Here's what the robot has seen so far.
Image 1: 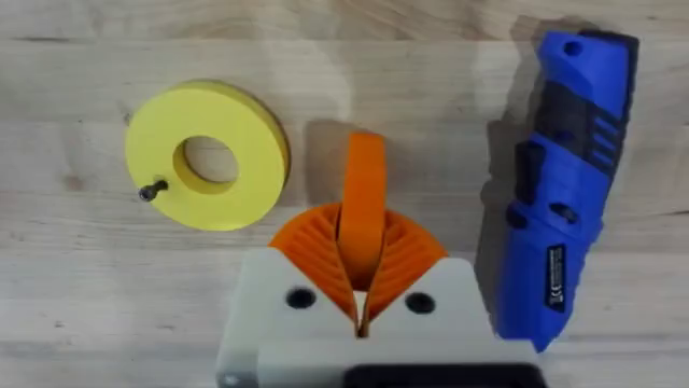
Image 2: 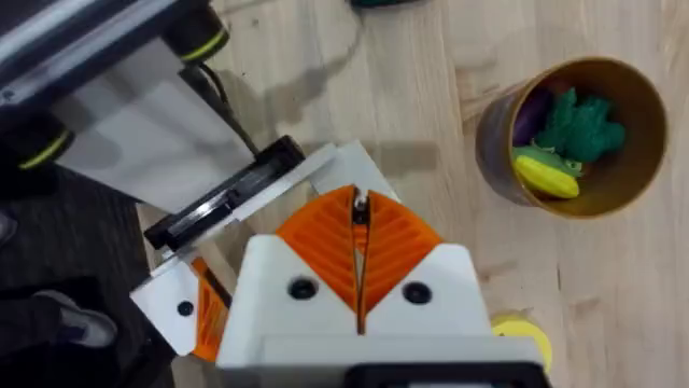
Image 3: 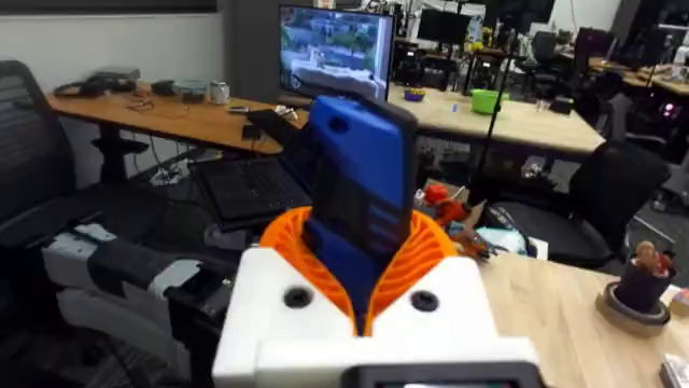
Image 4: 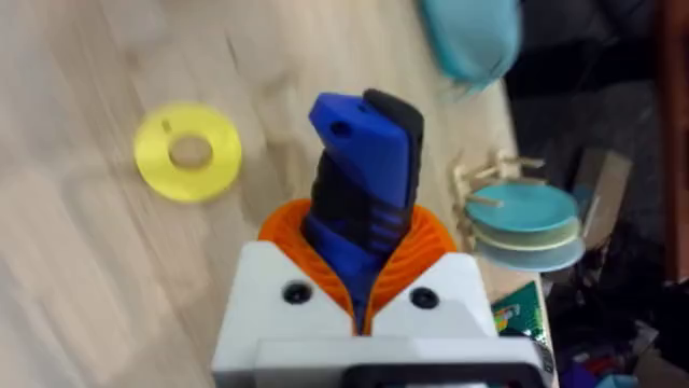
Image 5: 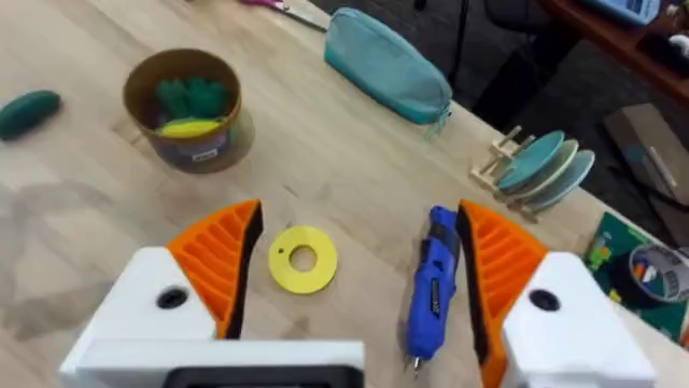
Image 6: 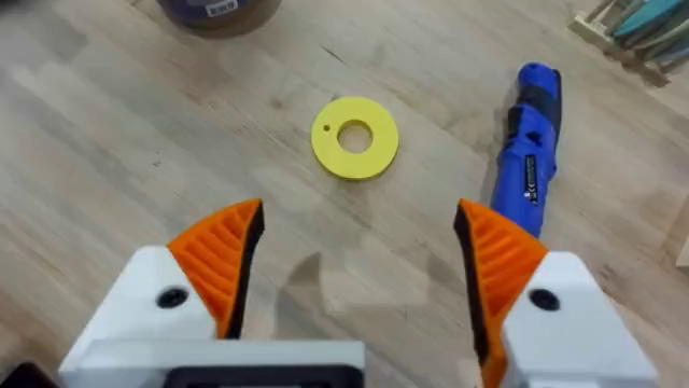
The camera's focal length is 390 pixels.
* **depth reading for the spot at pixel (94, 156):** 39.4 cm
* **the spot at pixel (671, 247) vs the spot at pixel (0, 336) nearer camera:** The spot at pixel (0, 336)
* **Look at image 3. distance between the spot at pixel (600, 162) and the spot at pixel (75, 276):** 201.3 cm
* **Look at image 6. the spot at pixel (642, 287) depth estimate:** 40.0 cm
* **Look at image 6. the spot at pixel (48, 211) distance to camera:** 37.9 cm
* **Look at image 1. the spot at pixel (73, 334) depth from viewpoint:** 31.0 cm
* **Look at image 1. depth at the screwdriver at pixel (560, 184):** 20.8 cm
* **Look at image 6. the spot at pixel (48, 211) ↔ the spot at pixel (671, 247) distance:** 62.9 cm
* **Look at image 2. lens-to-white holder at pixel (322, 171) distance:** 24.0 cm
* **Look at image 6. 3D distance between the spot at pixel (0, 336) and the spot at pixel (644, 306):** 61.0 cm
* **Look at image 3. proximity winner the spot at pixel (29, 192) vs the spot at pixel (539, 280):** The spot at pixel (539, 280)
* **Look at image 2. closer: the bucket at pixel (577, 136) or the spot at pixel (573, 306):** The bucket at pixel (577, 136)
